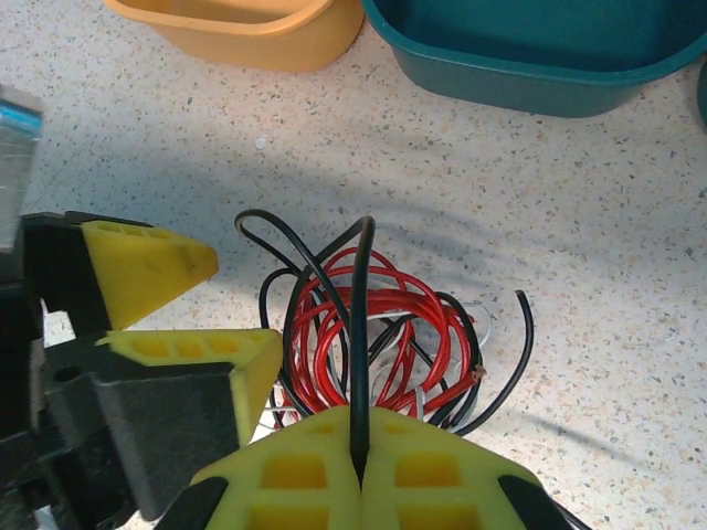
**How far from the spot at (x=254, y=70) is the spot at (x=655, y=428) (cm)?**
About 31.6 cm apart.

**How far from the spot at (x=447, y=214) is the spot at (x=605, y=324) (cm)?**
About 10.3 cm apart.

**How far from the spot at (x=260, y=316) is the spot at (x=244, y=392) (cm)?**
About 13.9 cm apart.

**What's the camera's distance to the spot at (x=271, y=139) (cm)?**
Somewhere near 28.1 cm.

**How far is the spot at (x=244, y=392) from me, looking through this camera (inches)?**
5.3 in from the camera.

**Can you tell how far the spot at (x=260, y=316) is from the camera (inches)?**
That's 10.7 in.

